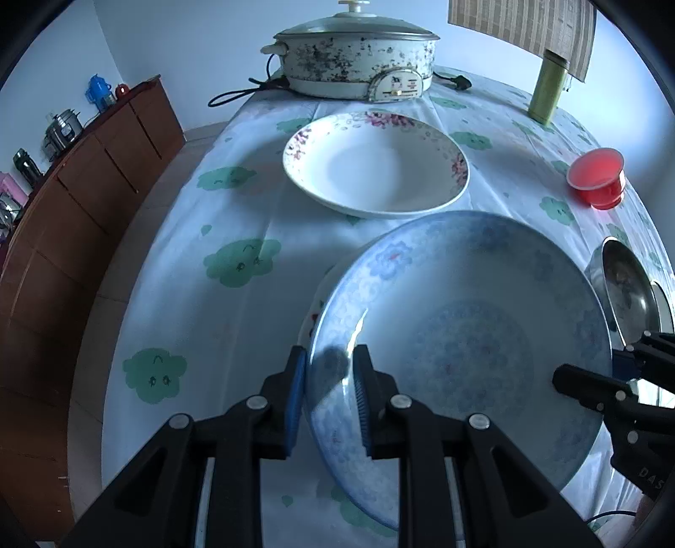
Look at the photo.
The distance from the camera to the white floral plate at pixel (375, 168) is 24 centimeters.
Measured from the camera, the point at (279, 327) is 17 centimeters away.
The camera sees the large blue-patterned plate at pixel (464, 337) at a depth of 14 centimeters.
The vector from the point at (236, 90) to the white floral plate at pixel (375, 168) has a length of 201 centimeters.
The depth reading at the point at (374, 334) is 14 centimeters.
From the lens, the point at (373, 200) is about 22 centimeters away.
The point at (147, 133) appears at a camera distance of 135 centimeters.
